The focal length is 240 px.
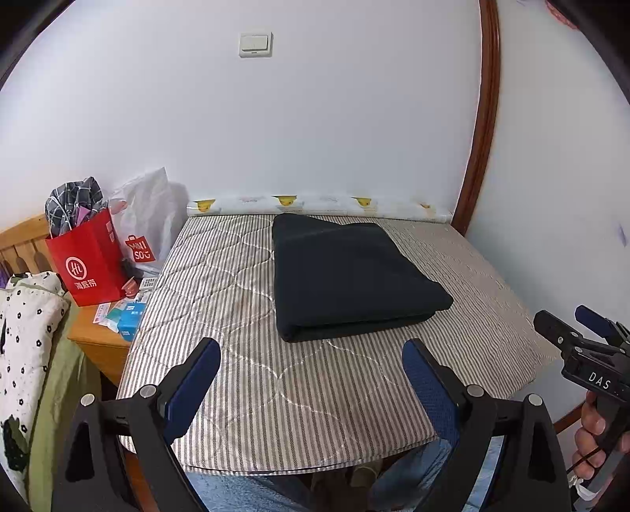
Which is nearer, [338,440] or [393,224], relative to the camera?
[338,440]

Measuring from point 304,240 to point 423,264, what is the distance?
0.312 m

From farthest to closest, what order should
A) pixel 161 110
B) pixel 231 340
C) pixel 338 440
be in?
1. pixel 161 110
2. pixel 231 340
3. pixel 338 440

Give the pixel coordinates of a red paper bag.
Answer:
(89, 260)

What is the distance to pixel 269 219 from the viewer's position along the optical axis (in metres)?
0.662

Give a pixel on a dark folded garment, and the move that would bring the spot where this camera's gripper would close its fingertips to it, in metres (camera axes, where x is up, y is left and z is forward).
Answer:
(351, 276), offset (0.030, -0.061, 0.247)

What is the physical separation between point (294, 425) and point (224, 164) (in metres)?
0.669

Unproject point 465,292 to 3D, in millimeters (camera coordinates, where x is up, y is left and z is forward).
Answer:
(-44, -359, 484)

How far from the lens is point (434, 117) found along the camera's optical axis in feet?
1.987

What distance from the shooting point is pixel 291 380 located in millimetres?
302

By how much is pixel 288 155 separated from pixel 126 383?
672 millimetres

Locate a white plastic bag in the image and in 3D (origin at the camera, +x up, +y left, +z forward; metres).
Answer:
(146, 225), at (0.135, 0.463, 0.551)

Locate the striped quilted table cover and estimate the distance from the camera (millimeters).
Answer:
(276, 374), 307 millimeters

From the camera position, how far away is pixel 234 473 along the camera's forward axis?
0.193 m

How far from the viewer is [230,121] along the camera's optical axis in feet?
1.811

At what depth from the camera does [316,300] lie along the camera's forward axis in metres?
0.338

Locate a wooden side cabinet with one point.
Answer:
[99, 343]

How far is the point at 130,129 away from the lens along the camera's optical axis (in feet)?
1.569

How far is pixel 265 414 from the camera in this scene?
10.21 inches

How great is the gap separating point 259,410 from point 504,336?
1.589ft

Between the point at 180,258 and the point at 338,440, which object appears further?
the point at 180,258

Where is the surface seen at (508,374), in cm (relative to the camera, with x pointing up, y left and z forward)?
(-18.4, -35.6, 30.2)
